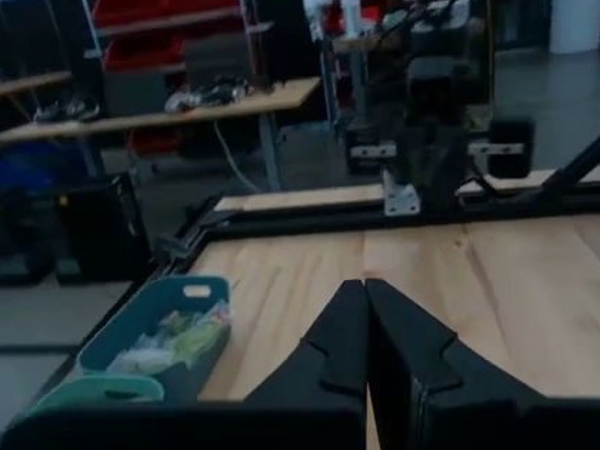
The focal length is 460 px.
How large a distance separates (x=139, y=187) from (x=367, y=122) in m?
3.53

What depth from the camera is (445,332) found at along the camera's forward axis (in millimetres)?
76

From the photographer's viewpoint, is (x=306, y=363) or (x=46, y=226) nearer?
(x=306, y=363)

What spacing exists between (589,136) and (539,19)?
7.283ft

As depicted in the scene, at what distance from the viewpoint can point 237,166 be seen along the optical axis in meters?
2.93

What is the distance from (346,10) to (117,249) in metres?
1.71

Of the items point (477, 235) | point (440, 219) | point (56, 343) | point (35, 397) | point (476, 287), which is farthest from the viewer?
point (56, 343)

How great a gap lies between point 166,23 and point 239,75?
2.495 ft

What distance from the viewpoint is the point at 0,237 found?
2503mm

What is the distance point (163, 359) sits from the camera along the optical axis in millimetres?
404

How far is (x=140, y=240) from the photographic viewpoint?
2516 mm

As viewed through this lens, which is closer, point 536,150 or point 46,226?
point 46,226

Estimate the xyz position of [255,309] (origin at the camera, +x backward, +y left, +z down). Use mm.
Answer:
(-548, 52, 99)

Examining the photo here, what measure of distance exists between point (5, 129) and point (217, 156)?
5.293 feet

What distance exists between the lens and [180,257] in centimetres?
65.9

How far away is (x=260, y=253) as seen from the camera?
0.67 metres

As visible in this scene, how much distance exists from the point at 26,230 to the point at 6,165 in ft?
1.90

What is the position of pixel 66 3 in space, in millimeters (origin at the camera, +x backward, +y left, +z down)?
(-3589, 1800, -1709)

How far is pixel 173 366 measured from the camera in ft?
1.27

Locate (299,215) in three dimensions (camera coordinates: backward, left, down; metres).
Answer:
(-0.747, 0.000, -0.016)

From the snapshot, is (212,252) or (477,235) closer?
(477,235)

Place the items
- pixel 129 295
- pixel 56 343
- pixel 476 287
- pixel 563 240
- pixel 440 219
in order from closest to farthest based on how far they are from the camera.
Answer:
pixel 476 287 → pixel 563 240 → pixel 440 219 → pixel 56 343 → pixel 129 295

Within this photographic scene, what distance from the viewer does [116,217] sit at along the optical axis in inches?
93.76
